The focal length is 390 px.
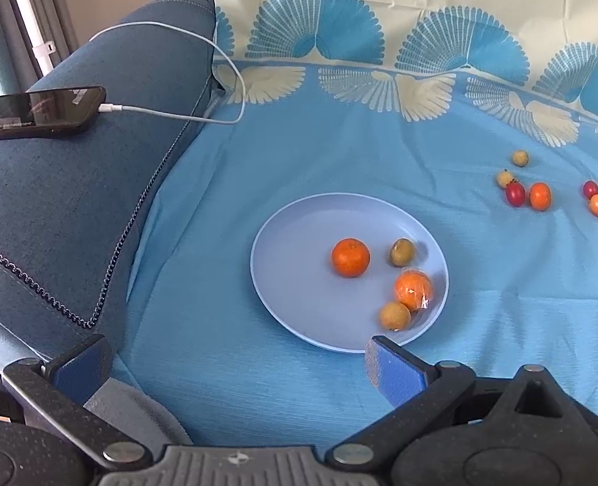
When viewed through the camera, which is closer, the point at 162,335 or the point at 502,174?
the point at 162,335

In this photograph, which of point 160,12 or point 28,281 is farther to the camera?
point 160,12

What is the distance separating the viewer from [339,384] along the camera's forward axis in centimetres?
31.6

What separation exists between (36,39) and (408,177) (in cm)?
77.4

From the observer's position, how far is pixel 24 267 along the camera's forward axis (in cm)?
23.3

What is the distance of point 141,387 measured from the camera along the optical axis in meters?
0.31

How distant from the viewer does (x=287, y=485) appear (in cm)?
5.2

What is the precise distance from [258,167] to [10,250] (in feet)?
1.09

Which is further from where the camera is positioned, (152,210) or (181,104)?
(181,104)

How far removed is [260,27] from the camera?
63.3 cm

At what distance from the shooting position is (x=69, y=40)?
0.82 meters

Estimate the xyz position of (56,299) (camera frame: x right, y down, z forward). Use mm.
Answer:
(-184, 43, 255)

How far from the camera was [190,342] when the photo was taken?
0.34m

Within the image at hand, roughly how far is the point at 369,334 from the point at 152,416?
7.82 inches

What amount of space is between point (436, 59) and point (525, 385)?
0.72 m

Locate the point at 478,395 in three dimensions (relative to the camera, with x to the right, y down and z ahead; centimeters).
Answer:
(4.6, 3.8, 8.6)

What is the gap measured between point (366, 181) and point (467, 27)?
1.400 ft

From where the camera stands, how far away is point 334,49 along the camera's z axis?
66.9 cm

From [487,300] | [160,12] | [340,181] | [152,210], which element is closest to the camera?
[487,300]

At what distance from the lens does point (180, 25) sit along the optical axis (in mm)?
540

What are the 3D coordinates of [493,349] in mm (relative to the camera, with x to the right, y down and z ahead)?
(190, 100, 333)

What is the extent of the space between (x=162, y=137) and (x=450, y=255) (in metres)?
0.37

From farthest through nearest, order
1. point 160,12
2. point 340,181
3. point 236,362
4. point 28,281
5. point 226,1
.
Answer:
point 226,1
point 160,12
point 340,181
point 236,362
point 28,281
